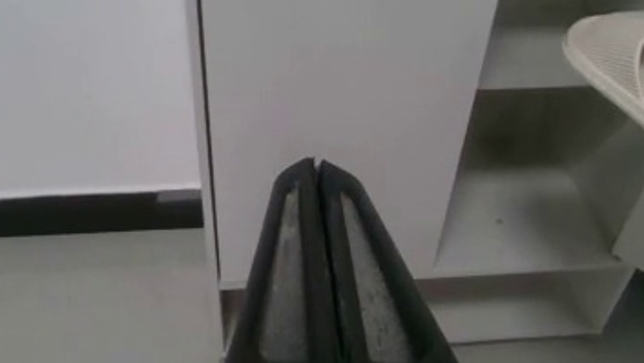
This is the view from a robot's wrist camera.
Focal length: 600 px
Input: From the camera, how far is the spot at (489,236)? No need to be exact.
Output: About 658 mm
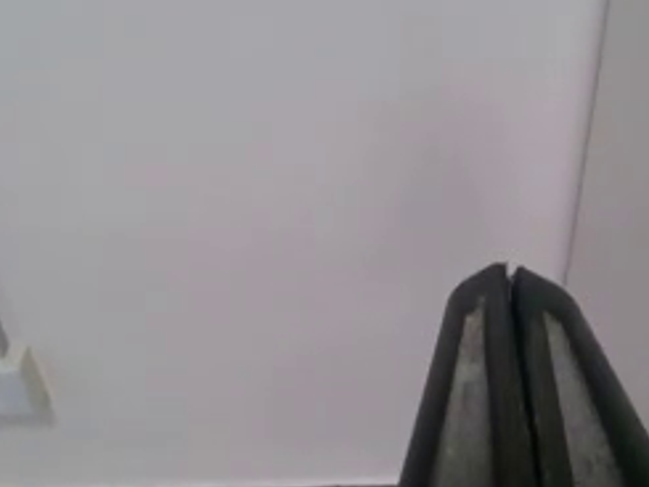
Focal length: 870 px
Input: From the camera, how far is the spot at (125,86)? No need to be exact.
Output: About 643 mm
